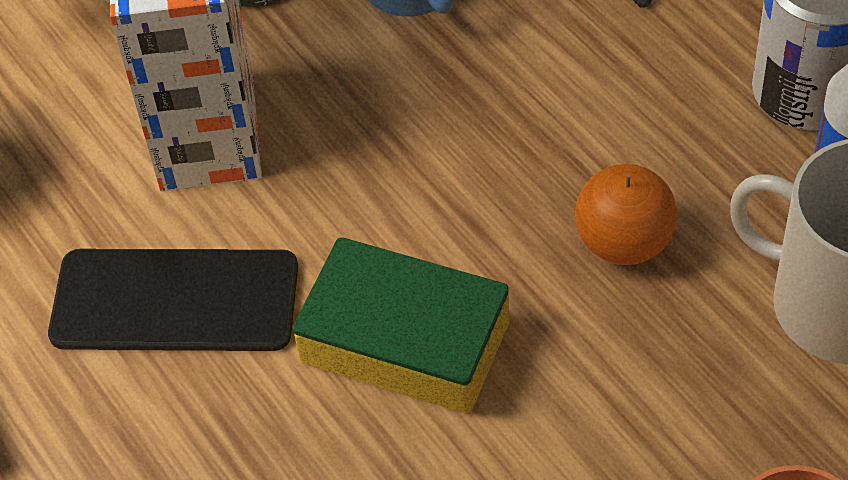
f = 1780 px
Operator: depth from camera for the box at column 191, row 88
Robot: 1.100 metres
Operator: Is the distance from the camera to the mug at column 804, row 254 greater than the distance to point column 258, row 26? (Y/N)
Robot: N
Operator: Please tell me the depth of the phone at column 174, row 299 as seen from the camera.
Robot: 1.117 metres
